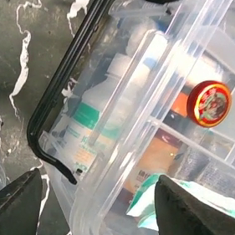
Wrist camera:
[request] How much distance separates the camera from the round red tin at [209, 103]? Reply in plain English.
[reply] It's 17.7 centimeters away.
[request] Width across the round red tin at [209, 103], please. Reply in plain English.
[reply] The round red tin at [209, 103]: about 2.5 centimeters.
